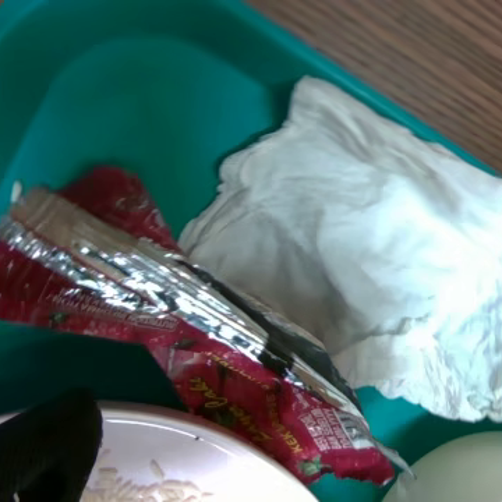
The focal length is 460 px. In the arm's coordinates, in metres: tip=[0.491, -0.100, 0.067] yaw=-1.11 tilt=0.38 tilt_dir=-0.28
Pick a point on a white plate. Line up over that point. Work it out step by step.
White plate: at (156, 434)
Where the gripper would land: (288, 361)
Gap right in the image ≈ -0.037 m
Gap up in the image ≈ -0.032 m
Image right, in the arm's axes = (cos(yaw), sin(yaw)) = (cos(-1.11), sin(-1.11)) = (0.445, -0.896)
Image up, in the arm's axes = (-sin(yaw), cos(yaw)) = (0.896, 0.445)
Move = gap right × image right + gap up × image up = -0.037 × (0.445, -0.896) + (-0.032) × (0.896, 0.445) = (-0.045, 0.019) m
Goal = tip + move = (0.491, -0.100) + (-0.045, 0.019) = (0.446, -0.081) m
Length of the move = √((-0.045)² + 0.019²) = 0.049 m
Already lined up (within 0.02 m)? 0.049 ≥ 0.02, so no
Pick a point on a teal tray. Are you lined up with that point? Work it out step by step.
Teal tray: at (141, 84)
Where the gripper would land: (288, 361)
Gap right in the image ≈ -0.038 m
Gap up in the image ≈ 0.075 m
Image right, in the arm's axes = (cos(yaw), sin(yaw)) = (cos(-1.11), sin(-1.11)) = (0.445, -0.896)
Image up, in the arm's axes = (-sin(yaw), cos(yaw)) = (0.896, 0.445)
Move = gap right × image right + gap up × image up = -0.038 × (0.445, -0.896) + 0.075 × (0.896, 0.445) = (0.050, 0.067) m
Goal = tip + move = (0.491, -0.100) + (0.050, 0.067) = (0.541, -0.033) m
Length of the move = √(0.050² + 0.067²) = 0.084 m
Lined up (within 0.02 m)? 0.084 ≥ 0.02, so no
